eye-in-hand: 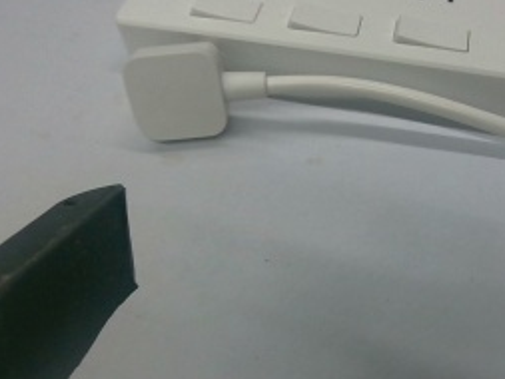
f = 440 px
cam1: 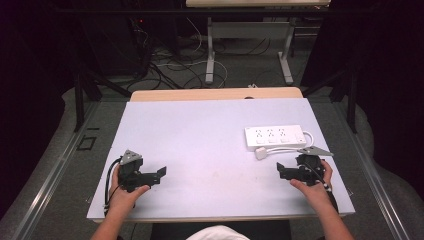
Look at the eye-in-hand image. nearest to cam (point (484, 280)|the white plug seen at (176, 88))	point (484, 280)
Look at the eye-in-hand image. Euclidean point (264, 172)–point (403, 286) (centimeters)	7
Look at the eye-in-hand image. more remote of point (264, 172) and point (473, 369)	point (264, 172)
